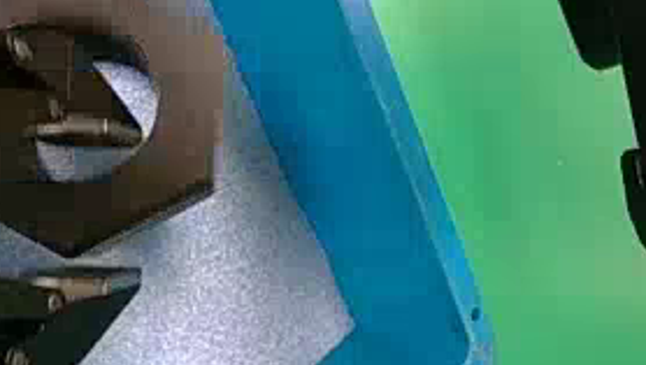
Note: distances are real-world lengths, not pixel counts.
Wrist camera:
Compute the norm of the vector from the spot at (558, 166) to the spot at (377, 245).
Answer:
12.4 inches
How far is it from the spot at (352, 156) over to the spot at (433, 294)?
Answer:
3.3 inches
Would you say the spot at (558, 166) is behind the spot at (326, 191), depth-wise, from the camera's view?
Answer:
yes
Q: distance between the spot at (526, 29) and the spot at (326, 191)?
Answer:
12.8 inches
